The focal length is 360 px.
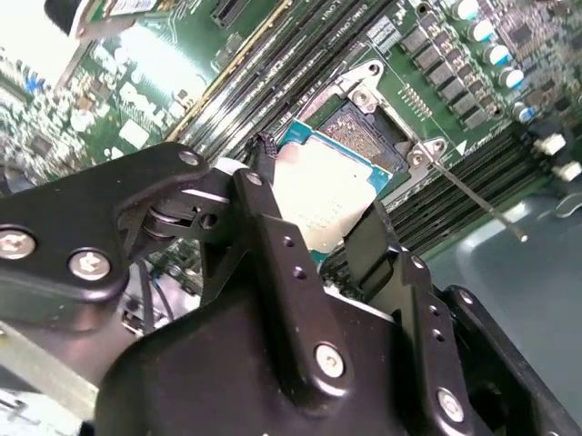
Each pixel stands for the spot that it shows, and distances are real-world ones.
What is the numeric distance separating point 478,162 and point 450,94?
45 millimetres

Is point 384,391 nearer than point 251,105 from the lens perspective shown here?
Yes

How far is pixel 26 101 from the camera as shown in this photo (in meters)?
0.19

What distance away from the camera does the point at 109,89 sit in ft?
0.62

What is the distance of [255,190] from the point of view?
0.11 m

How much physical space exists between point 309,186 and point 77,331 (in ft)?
0.33

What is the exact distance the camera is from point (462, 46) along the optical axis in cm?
17.0

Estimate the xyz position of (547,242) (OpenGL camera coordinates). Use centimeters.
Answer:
(13.7, -1.4, -19.0)

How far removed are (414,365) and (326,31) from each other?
15.1 cm

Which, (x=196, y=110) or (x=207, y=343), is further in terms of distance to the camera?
(x=196, y=110)

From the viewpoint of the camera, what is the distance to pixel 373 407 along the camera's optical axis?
68mm

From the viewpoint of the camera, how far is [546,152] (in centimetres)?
17.8

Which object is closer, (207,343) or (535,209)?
(207,343)

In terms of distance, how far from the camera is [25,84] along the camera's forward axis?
0.620 feet

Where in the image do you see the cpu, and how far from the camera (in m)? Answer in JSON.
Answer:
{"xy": [327, 195], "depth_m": 0.148}

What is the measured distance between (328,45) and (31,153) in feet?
0.60

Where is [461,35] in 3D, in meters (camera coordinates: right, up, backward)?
(0.081, 0.085, -0.168)

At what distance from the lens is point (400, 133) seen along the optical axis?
0.19 meters
